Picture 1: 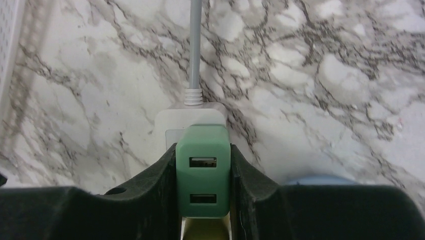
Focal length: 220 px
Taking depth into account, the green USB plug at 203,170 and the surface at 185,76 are 104 millimetres apart.
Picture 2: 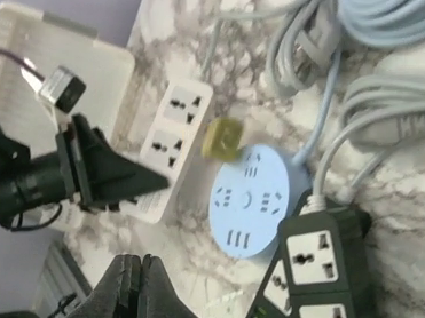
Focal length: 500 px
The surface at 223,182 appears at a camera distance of 495 millimetres.
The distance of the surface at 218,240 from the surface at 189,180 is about 136 millimetres.
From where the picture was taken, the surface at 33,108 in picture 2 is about 774 millimetres away.
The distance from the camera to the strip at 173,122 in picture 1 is 150 millimetres.
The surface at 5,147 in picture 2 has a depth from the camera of 503 millimetres.
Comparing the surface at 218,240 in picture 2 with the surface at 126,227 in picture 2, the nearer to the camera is the surface at 218,240 in picture 2.
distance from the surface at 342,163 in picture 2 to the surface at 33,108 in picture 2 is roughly 531 millimetres
